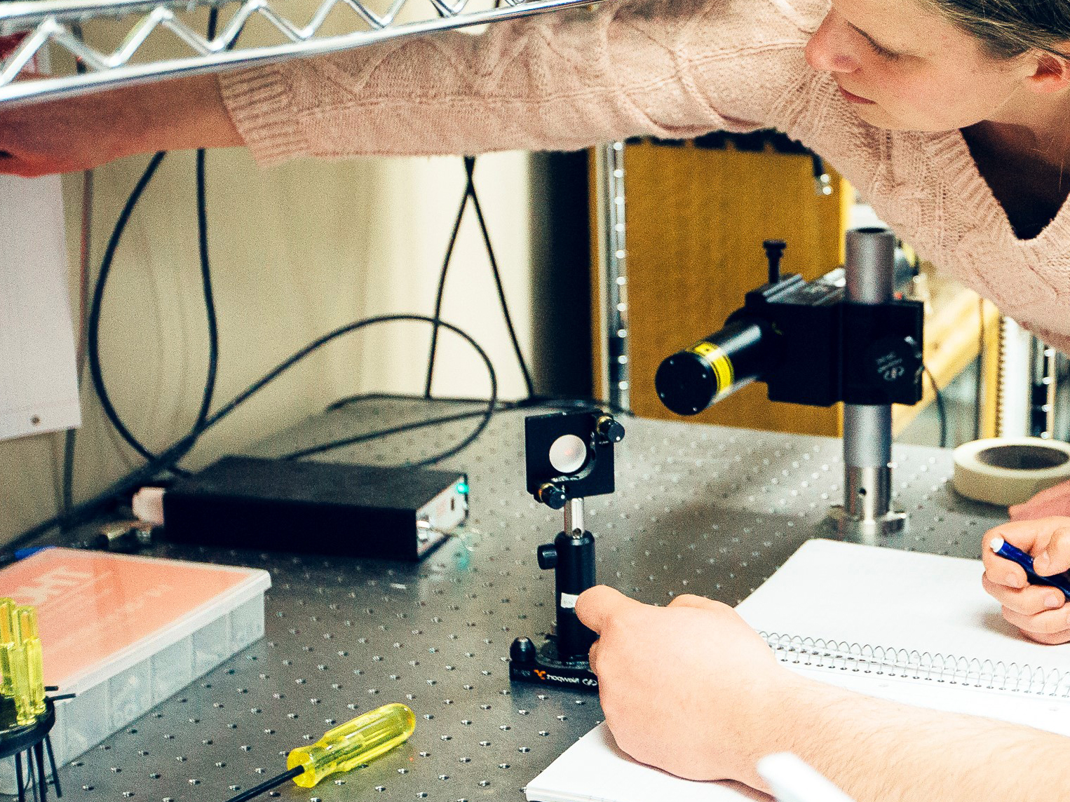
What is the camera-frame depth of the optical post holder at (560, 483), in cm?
124.7
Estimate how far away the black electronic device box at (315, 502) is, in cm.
149.8
